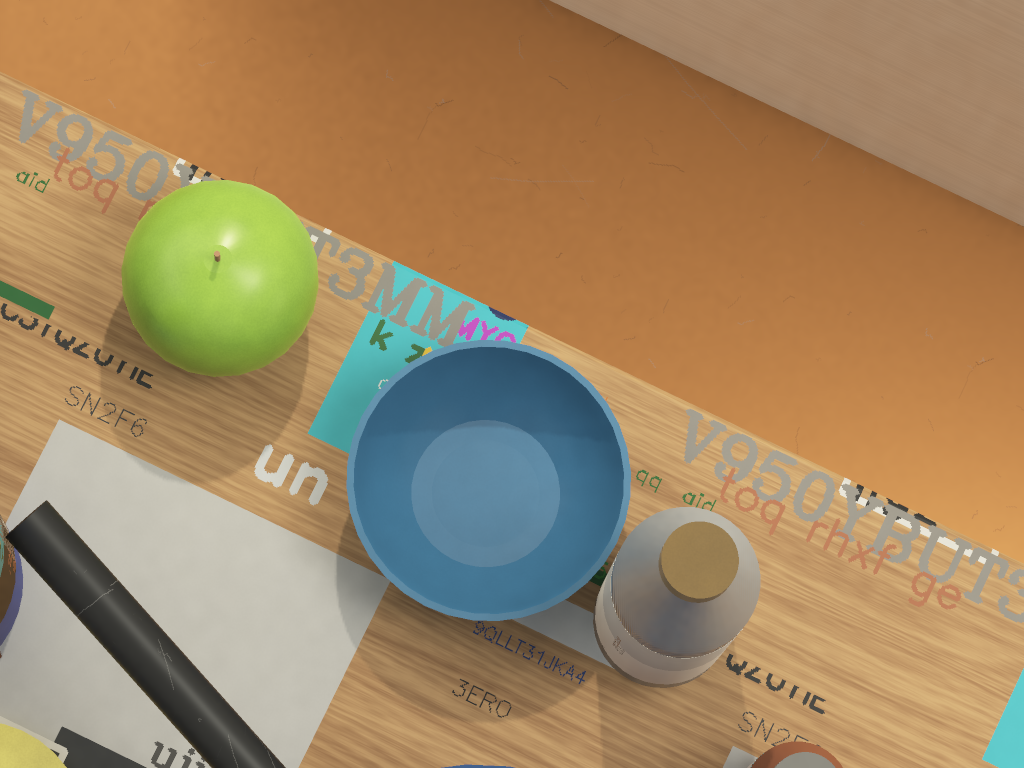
**Which of the bowl @ (x=488, y=480) and pixel (x=917, y=50) is at the front, depth-wise?**
It looks like the bowl @ (x=488, y=480) is nearer.

**Let me know whether the bottle @ (x=676, y=596) is farther from the camera than 240 cm.**
no

**what is distance of pixel (x=359, y=13) to the camera**
Pixel (x=359, y=13) sits about 246 cm away.

**Identify the one closer to the camera: pixel (x=748, y=22) or pixel (x=607, y=624).**
That's pixel (x=607, y=624).

**Let me know the depth of pixel (x=854, y=763).**
Looks like 171 cm.

